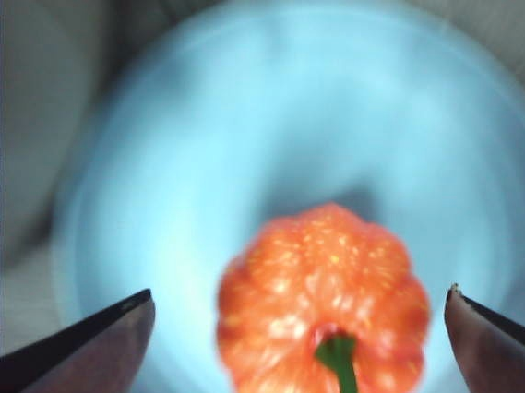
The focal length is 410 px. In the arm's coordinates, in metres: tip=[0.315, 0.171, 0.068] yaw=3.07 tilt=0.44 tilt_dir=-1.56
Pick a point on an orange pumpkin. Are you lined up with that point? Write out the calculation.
Orange pumpkin: pixel (324, 274)
Where the gripper would land: (301, 300)
Offset right in the image ≈ 0.007 m
Offset up in the image ≈ 0.009 m
Image right, in the arm's axes = (cos(yaw), sin(yaw)) = (cos(3.07), sin(3.07)) = (-0.997, 0.072)
Image up, in the arm's axes = (-sin(yaw), cos(yaw)) = (-0.072, -0.997)
Move = offset right · image right + offset up · image up = 0.007 · (-0.997, 0.072) + 0.009 · (-0.072, -0.997) = (-0.008, -0.008) m
New position = tip + move = (0.315, 0.171) + (-0.008, -0.008) = (0.307, 0.163) m
Distance to move = √((-0.008)² + (-0.008)²) = 0.011 m
Lined up (within 0.02 m)? 0.011 < 0.02, so yes
